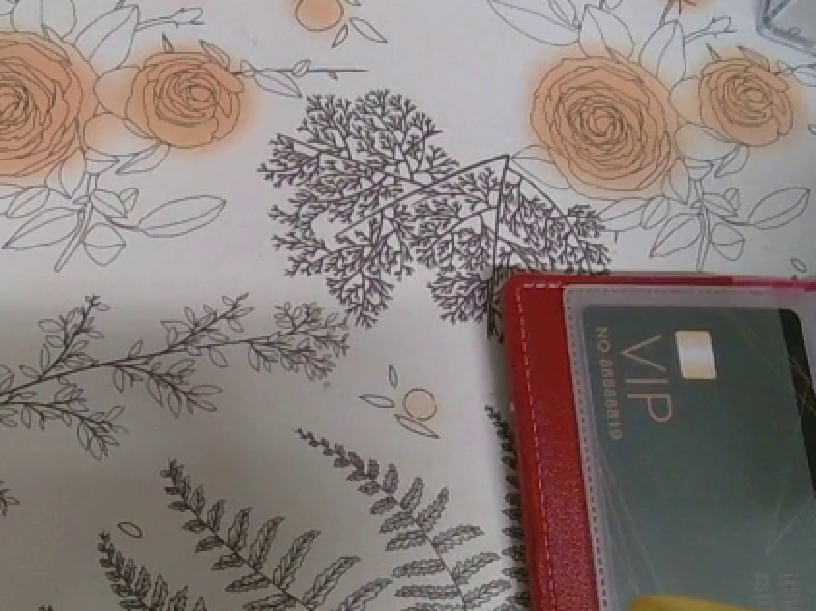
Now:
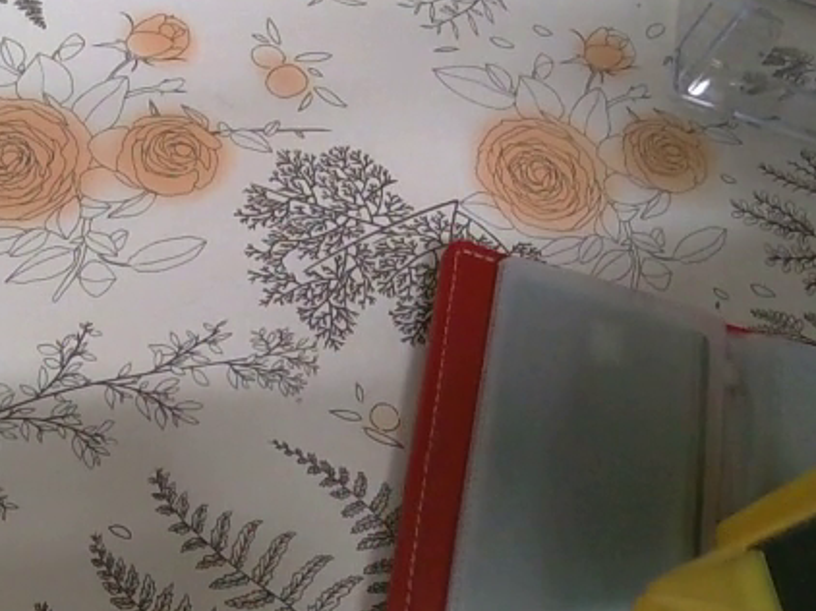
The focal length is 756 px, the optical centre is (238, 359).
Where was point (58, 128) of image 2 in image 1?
[60, 67]
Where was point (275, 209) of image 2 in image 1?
[303, 164]
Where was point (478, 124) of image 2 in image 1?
[535, 64]
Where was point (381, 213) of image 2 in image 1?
[423, 169]
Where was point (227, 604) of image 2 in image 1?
[245, 608]
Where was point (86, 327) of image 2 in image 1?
[92, 300]
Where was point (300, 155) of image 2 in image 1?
[333, 100]
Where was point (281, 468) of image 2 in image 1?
[305, 460]
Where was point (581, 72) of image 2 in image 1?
[656, 1]
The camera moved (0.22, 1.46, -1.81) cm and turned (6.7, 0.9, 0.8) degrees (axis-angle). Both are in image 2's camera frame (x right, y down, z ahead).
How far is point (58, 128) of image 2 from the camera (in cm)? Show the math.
In image 1: (60, 67)
Lens distortion: small
With the camera's turn undone = (60, 67) rotated by (-6.7, -0.9, -0.8) degrees = (51, 166)
Disparity in y = 166 - 128 = 38 px
Pixels from centre = 166 - 359 = -193 px
Depth = (focal length × move down - pixels from centre × move ahead) / disparity = (756 × 1.46 - (-193) × (-1.81)) / 38 = (1103.76 - 349.33) / 38 = 754.43 / 38 = 19.9 cm
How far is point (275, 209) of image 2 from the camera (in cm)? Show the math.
In image 1: (303, 164)
Lens distortion: small
With the camera's turn undone = (303, 164) rotated by (-6.7, -0.9, -0.8) degrees = (288, 255)
Disparity in y = 255 - 209 = 46 px
Pixels from centre = 255 - 359 = -104 px
Depth = (focal length × move down - pixels from centre × move ahead) / disparity = (756 × 1.46 - (-104) × (-1.81)) / 46 = (1103.76 - 188.24) / 46 = 915.52 / 46 = 19.9 cm
